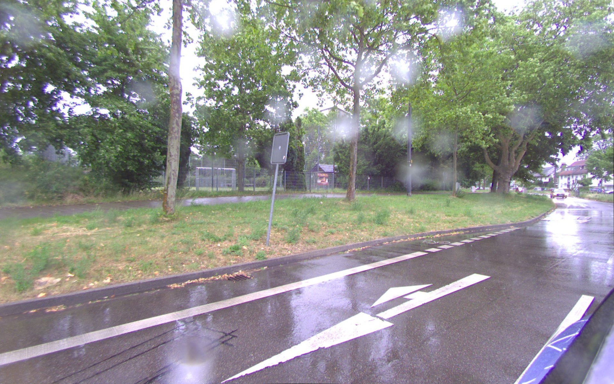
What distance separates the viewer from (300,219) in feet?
30.8

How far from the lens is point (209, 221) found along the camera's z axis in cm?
830

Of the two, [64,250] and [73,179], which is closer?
[64,250]

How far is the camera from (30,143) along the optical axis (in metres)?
12.8

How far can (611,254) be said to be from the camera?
23.5ft

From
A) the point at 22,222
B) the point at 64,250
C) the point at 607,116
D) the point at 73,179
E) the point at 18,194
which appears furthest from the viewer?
the point at 607,116

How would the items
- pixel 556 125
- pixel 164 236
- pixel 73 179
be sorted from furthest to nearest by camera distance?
pixel 556 125, pixel 73 179, pixel 164 236

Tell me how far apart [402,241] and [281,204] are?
4840 millimetres

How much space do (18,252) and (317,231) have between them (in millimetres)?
6165

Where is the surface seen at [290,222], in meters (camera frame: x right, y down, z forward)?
(-0.35, 0.93, 8.98)

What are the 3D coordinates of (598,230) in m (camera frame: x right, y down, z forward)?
(10.62, 1.44, 11.39)

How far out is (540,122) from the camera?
27.9 m

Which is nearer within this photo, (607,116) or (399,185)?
(607,116)

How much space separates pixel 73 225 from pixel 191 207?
359 centimetres

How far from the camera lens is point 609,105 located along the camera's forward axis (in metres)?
22.1

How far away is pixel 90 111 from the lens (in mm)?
18515

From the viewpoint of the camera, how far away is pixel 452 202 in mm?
18206

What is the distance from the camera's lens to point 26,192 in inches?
450

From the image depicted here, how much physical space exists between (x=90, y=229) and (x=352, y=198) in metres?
10.4

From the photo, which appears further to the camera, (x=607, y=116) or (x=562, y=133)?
(x=562, y=133)

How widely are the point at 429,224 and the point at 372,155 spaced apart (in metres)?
18.6

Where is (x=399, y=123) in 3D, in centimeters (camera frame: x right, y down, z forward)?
(848, -548, 2787)

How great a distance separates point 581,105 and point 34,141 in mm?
37340
